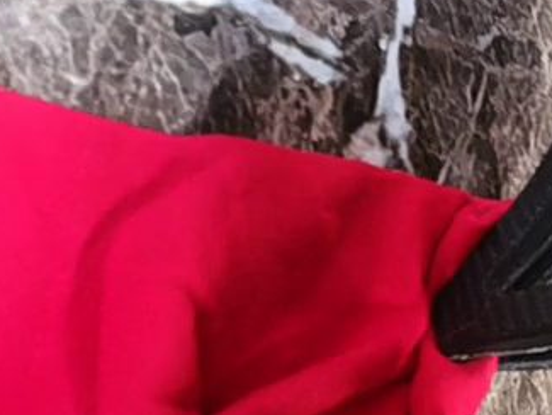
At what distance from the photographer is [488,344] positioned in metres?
0.103

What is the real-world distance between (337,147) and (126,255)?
47mm

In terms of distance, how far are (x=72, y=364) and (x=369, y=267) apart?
60 mm

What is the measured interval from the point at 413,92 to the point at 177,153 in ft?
0.188

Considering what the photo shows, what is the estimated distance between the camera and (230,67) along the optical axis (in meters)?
0.105

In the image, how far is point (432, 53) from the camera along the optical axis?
5.09 inches

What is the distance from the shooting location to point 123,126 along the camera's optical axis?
3.68 inches

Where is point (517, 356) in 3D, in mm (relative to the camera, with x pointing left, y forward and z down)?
(-45, 102, 29)

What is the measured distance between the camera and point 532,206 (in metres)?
0.104

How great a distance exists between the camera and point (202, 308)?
0.321 feet

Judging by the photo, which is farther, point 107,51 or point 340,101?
point 340,101

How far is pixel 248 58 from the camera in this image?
107 millimetres

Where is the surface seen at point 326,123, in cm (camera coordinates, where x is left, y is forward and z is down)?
(-1.0, 11.5, -1.7)

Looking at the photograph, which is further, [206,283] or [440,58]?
[440,58]

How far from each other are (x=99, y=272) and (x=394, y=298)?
60 mm

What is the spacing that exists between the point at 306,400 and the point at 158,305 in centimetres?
3.3

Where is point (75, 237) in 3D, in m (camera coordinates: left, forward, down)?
(0.032, 0.090, 0.005)

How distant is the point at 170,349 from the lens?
93mm

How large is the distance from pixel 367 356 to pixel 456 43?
3.04 inches

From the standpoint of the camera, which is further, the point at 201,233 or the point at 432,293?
the point at 432,293

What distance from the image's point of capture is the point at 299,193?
0.355ft
